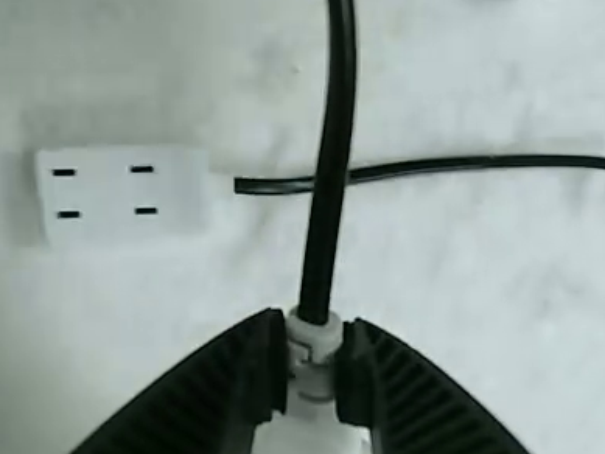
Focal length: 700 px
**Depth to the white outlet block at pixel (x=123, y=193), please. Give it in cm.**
21.7 centimetres

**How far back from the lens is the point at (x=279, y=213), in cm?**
21.9 centimetres

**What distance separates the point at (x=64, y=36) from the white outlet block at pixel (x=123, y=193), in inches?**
1.9 inches

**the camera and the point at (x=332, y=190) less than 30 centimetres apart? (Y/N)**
Y

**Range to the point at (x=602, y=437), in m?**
0.230 metres

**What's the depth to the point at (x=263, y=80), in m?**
0.216 metres

